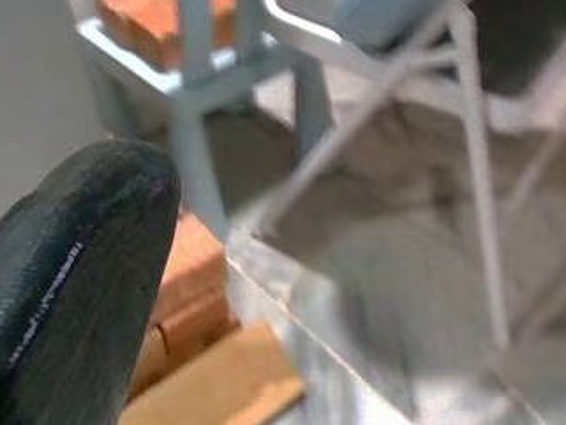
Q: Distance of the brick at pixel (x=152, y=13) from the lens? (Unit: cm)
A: 100.7
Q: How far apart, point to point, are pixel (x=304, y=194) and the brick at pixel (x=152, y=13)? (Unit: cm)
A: 40.0
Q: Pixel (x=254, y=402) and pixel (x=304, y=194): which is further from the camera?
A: pixel (x=304, y=194)
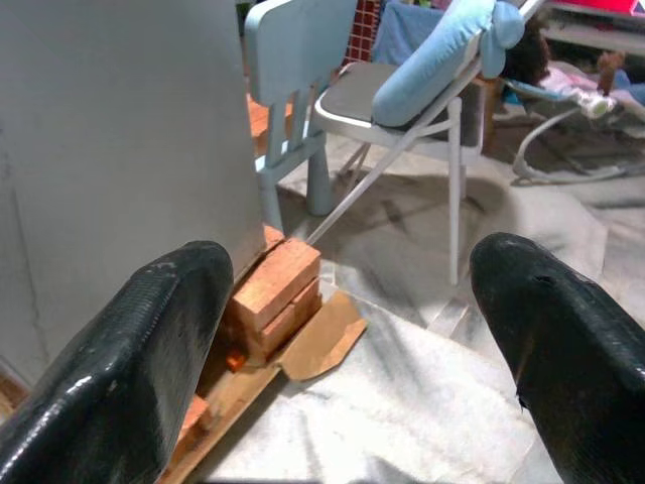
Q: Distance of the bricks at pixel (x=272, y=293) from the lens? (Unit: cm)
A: 79.7
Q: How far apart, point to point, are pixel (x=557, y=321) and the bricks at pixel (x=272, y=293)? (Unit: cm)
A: 74.7
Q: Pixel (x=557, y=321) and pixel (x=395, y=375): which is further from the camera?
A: pixel (x=395, y=375)
